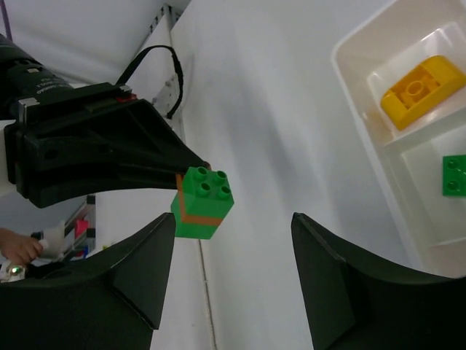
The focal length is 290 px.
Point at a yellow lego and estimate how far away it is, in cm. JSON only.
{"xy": [435, 79], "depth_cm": 23.2}
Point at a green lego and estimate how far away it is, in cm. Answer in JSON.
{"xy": [453, 163], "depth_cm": 21.7}
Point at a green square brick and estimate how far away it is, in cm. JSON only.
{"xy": [207, 195], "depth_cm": 20.1}
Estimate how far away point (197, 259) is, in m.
0.471
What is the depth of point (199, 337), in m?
0.441
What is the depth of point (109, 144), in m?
0.194
